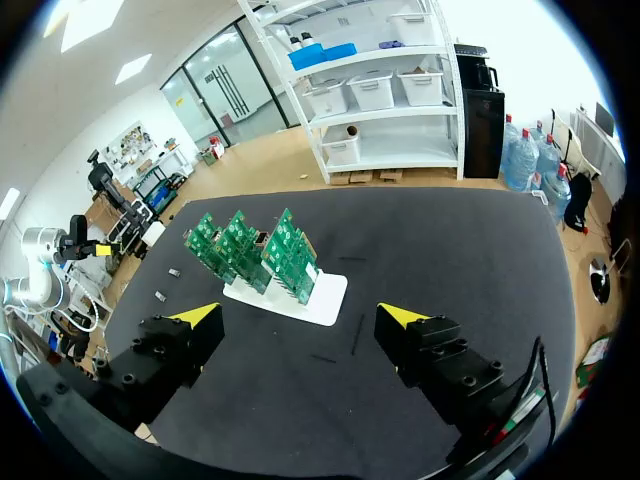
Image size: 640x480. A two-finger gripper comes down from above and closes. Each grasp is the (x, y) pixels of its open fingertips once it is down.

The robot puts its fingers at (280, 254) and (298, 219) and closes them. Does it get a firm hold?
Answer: No

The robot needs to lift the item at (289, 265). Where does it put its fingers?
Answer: [[263, 281], [301, 215]]

